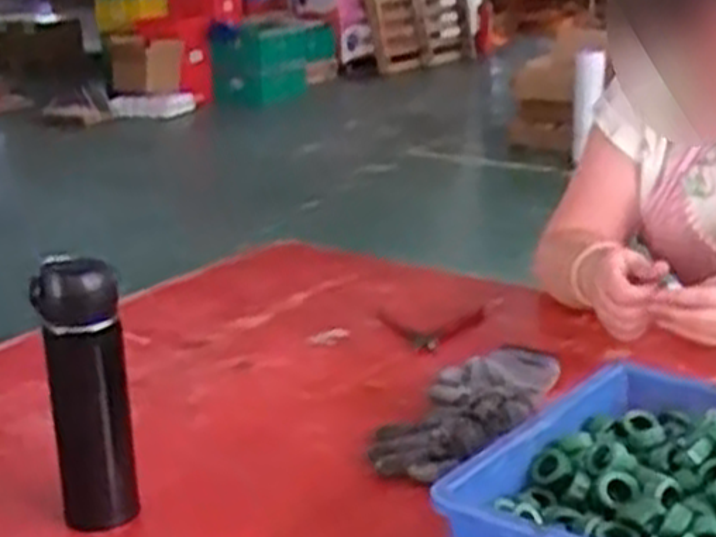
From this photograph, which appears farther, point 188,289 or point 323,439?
point 188,289

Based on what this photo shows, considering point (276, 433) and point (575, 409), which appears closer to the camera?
point (575, 409)

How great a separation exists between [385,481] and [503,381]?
0.643ft

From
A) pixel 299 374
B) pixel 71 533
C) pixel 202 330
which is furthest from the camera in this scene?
pixel 202 330

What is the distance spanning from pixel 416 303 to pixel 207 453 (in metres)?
0.400

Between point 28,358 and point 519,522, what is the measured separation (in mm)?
661

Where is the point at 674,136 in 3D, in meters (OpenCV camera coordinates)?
(0.361, -0.151, 1.292)

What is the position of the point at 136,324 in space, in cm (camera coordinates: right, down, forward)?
(-25.3, 6.4, 126.3)

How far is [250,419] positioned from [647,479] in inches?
16.15

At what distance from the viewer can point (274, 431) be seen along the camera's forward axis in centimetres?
104.1

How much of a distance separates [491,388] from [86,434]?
40.0 centimetres

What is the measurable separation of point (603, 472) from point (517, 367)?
285 mm

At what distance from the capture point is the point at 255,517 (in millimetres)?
875

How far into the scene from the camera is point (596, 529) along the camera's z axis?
2.491ft

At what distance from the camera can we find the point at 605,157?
1372mm

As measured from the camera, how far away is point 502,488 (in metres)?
0.805

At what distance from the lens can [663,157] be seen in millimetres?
1375

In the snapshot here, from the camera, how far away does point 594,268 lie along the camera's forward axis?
46.19 inches

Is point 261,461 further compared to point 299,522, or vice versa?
point 261,461

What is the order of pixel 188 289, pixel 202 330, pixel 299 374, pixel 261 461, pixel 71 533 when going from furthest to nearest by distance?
1. pixel 188 289
2. pixel 202 330
3. pixel 299 374
4. pixel 261 461
5. pixel 71 533

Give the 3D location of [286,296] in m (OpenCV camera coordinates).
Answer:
(-0.089, 0.035, 1.385)

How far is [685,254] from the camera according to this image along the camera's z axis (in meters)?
1.290

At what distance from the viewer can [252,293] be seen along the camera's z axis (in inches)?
55.02
